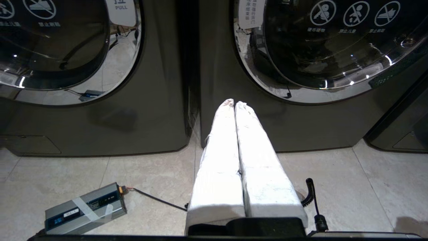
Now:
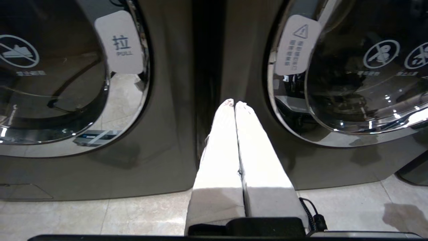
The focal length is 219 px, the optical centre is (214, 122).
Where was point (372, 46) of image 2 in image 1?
[315, 5]
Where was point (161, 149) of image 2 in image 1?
[153, 102]
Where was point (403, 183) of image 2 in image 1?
[372, 149]
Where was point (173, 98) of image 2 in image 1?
[160, 51]
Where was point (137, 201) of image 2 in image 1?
[133, 159]
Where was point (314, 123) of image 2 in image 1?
[278, 77]
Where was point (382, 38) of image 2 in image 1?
out of view
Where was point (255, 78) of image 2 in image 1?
[224, 32]
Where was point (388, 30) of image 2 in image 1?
out of view
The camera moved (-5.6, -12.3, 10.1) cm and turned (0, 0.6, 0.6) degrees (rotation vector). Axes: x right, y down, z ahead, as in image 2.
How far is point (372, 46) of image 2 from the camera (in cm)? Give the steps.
In image 1: (315, 5)
Lens distortion: small
With the camera's turn undone = (315, 5) rotated by (0, -0.6, -0.6) degrees = (311, 5)
Disparity in x = 311 - 372 = -61 px
Pixels from centre = 311 - 214 = 97 px
Depth = (focal length * move right - pixels from centre * move ahead) / disparity = (219 * (-5.6) - 97 * 10.1) / (-61) = (-1226.4 - 979.7) / (-61) = -2206.1 / (-61) = 36.2 cm
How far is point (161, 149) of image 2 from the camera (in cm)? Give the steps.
In image 1: (153, 102)
Lens distortion: small
With the camera's turn undone = (153, 102) rotated by (0, -0.6, -0.6) degrees = (150, 103)
Disparity in y = 103 - 149 = -46 px
Pixels from centre = 103 - 122 = -19 px
Depth = (focal length * move down - pixels from centre * move ahead) / disparity = (219 * (-12.3) - (-19) * 10.1) / (-46) = (-2693.7 - (-191.9)) / (-46) = -2501.8 / (-46) = 54.4 cm
